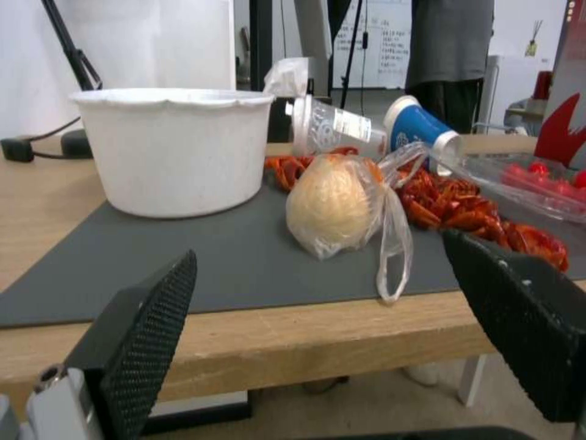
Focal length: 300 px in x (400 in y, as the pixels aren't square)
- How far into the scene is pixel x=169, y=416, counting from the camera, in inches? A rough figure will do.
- 40 in
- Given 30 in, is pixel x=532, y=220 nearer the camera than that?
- Yes
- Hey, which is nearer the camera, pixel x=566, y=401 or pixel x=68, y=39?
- Pixel x=566, y=401
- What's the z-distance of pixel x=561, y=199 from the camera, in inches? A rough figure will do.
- 13 in
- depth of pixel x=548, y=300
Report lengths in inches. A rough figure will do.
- 3 in
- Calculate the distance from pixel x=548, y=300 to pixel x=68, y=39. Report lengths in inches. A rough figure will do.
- 29 in
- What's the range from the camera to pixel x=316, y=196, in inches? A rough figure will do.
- 10 in
